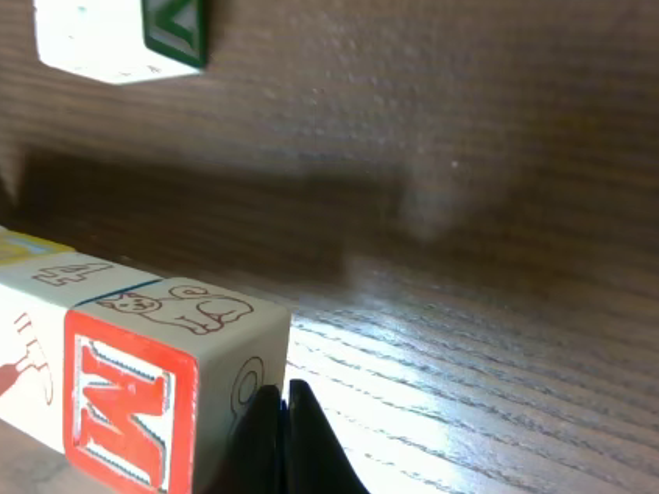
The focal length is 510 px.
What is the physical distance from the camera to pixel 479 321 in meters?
0.126

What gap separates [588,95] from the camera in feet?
0.375

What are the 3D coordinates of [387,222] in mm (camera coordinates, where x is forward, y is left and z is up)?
(129, -14, 6)

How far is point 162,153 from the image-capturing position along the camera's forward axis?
5.59 inches

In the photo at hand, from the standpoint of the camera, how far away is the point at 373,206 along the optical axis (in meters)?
0.129

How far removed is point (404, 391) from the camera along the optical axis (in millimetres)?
133

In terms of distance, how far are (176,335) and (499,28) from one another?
0.096m

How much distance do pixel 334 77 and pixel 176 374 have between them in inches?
3.30

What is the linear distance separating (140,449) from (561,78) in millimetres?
113

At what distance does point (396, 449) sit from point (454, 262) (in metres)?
0.052

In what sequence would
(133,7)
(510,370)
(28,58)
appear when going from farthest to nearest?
(28,58) > (510,370) > (133,7)

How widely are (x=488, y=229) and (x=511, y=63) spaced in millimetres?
38

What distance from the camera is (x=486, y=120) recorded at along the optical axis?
120 millimetres

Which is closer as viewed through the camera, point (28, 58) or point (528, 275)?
point (528, 275)

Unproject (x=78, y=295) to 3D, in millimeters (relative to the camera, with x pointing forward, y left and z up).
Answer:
(94, 49, -10)

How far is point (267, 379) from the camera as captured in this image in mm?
95

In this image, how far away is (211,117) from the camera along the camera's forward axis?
137mm

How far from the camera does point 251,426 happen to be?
0.076 meters

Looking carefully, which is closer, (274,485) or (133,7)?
(274,485)

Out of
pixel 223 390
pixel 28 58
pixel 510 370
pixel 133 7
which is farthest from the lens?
pixel 28 58

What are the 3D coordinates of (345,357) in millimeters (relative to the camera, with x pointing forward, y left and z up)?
(136, -4, -29)

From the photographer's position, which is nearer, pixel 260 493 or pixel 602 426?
pixel 260 493
